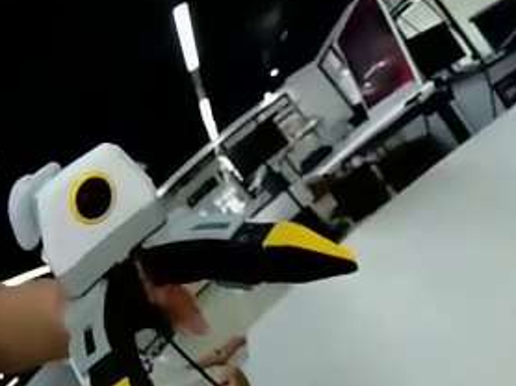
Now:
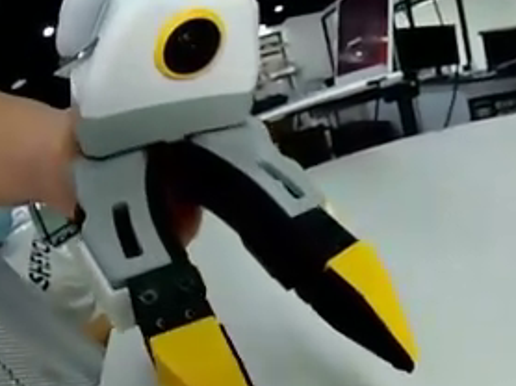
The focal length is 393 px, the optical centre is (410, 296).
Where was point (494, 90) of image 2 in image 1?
[511, 67]
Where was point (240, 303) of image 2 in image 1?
[390, 355]
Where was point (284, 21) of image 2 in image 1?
[285, 81]
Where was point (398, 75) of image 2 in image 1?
[429, 85]
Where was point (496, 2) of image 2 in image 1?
out of view
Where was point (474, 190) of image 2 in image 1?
out of view
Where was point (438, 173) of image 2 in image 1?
out of view
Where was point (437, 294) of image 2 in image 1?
out of view
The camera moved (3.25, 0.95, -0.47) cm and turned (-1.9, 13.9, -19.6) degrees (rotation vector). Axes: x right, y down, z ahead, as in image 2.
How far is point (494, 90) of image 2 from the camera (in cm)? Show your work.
Match in image 1: (511, 67)
Lens distortion: too large to triangulate
Depth by eye ~ 189.1 cm
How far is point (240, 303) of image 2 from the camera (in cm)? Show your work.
Match in image 1: (390, 355)
Lens distortion: too large to triangulate
Depth by eye ~ 25.6 cm
